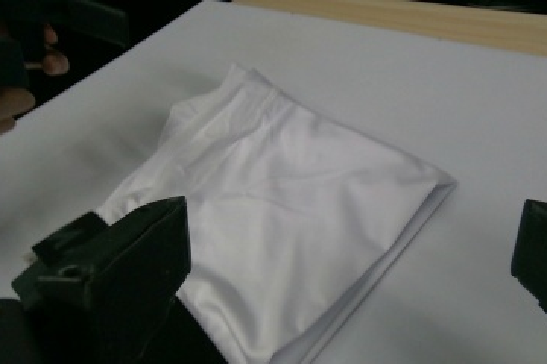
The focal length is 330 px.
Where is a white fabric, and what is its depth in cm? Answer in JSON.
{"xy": [312, 200], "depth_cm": 21.8}
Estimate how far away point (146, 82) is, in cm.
39.8
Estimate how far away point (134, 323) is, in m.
0.06
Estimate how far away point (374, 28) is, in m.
0.34
